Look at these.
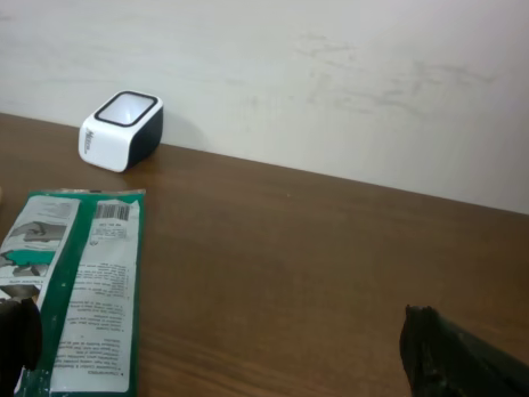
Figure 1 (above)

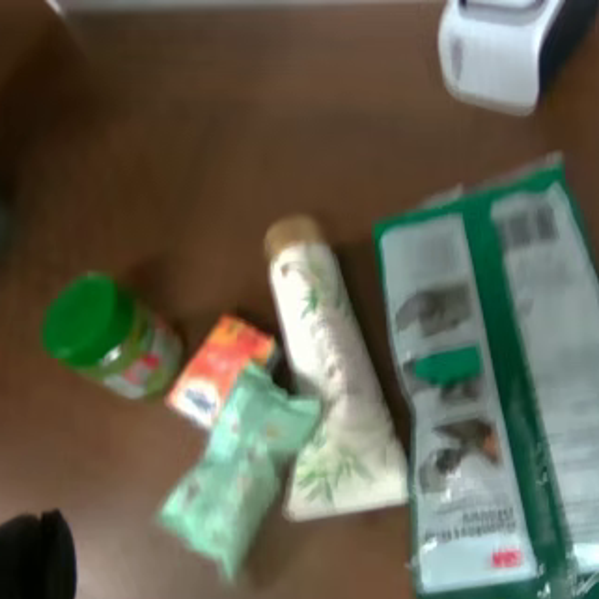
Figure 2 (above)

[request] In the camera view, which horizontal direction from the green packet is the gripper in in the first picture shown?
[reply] Right
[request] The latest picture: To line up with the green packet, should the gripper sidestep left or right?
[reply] Right
